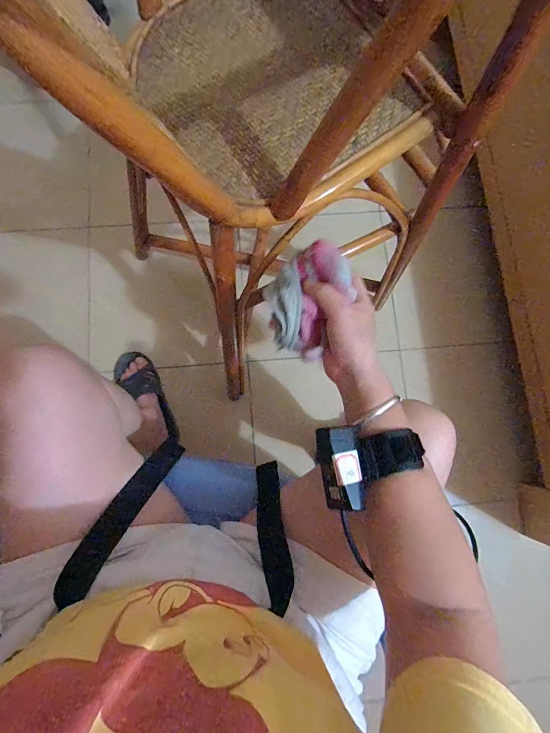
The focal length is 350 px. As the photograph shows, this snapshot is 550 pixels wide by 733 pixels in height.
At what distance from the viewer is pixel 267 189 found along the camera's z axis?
1.174ft

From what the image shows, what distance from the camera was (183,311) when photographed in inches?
34.29

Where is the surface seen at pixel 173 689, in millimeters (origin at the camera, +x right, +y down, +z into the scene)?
(-59, 187, 201)

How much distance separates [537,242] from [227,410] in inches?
31.71

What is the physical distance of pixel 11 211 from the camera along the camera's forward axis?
1126 millimetres

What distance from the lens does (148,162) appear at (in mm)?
228

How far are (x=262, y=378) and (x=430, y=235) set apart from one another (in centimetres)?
62.8

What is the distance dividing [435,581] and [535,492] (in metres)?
0.678

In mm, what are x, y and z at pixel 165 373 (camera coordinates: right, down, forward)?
(-270, 17, 857)

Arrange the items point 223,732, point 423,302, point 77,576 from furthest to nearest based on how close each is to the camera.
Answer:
point 423,302 > point 77,576 > point 223,732

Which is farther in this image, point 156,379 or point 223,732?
point 156,379

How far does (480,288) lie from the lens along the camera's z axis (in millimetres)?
915

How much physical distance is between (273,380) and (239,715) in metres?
0.653

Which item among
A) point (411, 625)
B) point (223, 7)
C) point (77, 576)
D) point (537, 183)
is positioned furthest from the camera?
point (537, 183)

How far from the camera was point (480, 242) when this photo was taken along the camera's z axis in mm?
893

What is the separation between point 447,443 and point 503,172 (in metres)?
0.752

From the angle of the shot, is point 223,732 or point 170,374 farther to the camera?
point 170,374

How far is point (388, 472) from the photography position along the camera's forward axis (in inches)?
11.68

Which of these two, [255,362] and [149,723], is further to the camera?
[255,362]

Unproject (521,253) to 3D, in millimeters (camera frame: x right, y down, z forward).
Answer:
(578, -266, 815)

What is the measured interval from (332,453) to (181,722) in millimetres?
185

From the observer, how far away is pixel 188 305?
86.8cm

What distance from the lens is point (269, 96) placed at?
36.1 centimetres
